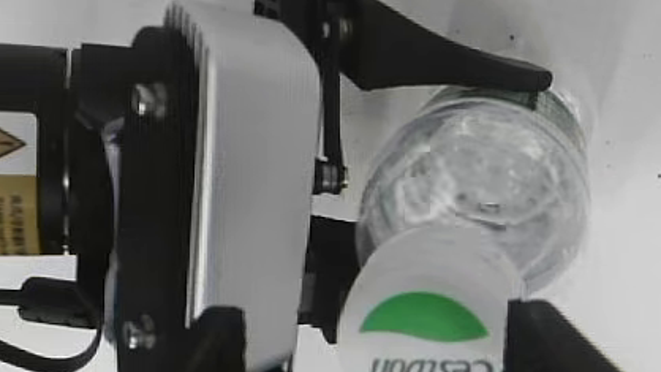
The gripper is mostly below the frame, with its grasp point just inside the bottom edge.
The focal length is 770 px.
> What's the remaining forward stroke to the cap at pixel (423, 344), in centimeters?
The axial distance from the jaws to the cap at pixel (423, 344) is 0.9 centimeters.
